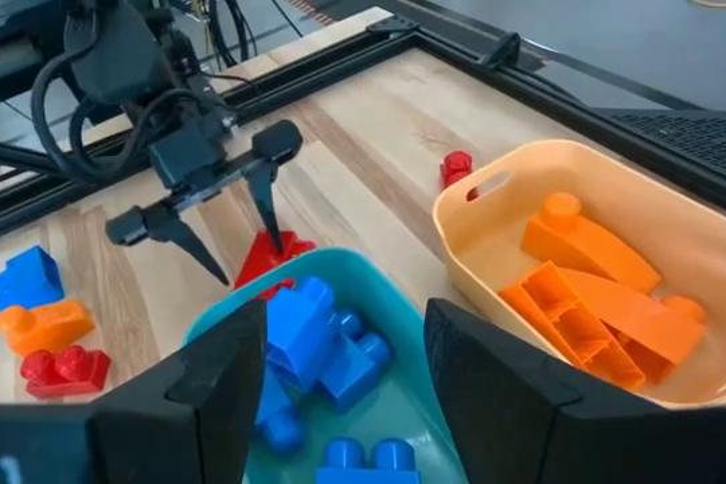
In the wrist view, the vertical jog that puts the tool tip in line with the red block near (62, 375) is 7.0 inches down.
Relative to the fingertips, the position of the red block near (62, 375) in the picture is lower.
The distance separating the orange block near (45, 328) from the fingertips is 14.9 inches.
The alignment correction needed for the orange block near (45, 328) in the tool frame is 9.8 inches to the left and 6.0 inches down.
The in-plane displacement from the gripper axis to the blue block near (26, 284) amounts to 11.8 inches to the left and 5.4 inches down.
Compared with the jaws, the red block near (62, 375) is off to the left.
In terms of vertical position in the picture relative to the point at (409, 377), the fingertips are further up.
